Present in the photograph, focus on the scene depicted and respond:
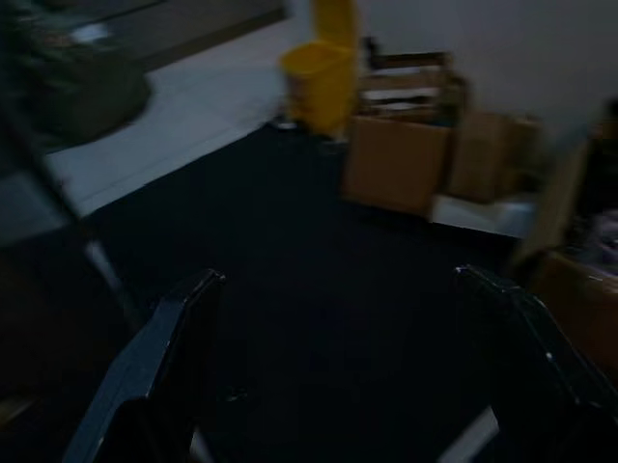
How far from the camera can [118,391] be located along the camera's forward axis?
66mm

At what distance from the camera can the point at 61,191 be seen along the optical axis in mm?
1061

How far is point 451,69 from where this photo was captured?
1049 millimetres

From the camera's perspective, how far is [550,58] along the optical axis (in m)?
0.889

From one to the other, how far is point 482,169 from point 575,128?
0.239 meters

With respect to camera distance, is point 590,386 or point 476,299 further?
point 476,299

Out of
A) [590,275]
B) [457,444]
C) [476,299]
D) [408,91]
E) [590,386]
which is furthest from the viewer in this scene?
[408,91]

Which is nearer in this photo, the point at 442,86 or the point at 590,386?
the point at 590,386

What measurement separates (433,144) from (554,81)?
0.304 m

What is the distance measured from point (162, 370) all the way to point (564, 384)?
0.231 feet

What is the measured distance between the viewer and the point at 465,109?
104.5cm

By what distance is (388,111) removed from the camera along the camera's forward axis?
968mm

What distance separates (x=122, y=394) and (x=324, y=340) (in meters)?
0.857

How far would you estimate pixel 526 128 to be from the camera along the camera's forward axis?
92.1cm

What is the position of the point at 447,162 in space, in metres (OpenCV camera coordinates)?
(0.333, -0.169, 0.979)

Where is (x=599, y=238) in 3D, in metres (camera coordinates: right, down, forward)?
(0.474, 0.014, 0.651)

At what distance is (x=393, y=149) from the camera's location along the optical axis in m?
0.992

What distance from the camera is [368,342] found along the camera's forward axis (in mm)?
881

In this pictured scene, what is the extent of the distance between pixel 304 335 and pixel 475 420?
0.385 metres

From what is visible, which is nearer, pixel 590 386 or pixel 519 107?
pixel 590 386

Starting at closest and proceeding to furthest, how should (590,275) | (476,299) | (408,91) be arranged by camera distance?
(476,299) < (590,275) < (408,91)

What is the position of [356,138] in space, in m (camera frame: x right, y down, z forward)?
(0.112, -0.238, 1.019)

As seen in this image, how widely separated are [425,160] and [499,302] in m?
0.938
